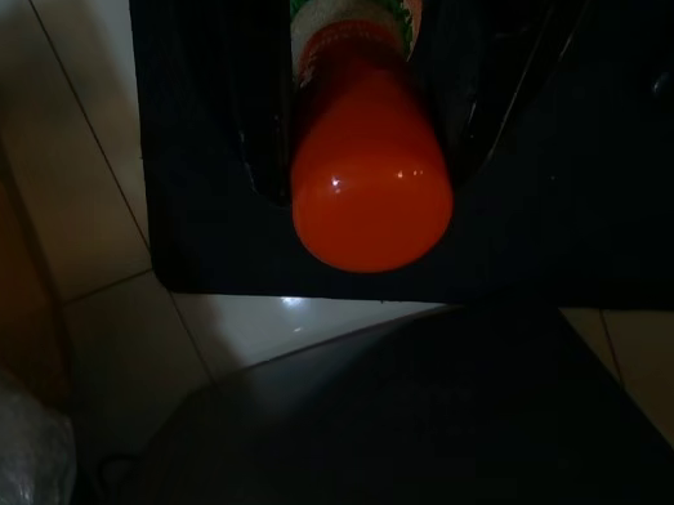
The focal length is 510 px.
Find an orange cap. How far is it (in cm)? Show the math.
Location: (369, 174)
Endpoints: (295, 157), (442, 157)
Span in the image = 442 - 295 = 147 px
True span ≈ 2.1 cm
Depth = focal length · true span / span in the image = 510 · 2.1 / 147 = 7.3 cm
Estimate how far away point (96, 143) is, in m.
0.739
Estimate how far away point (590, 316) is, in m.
0.710
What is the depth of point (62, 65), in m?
0.711
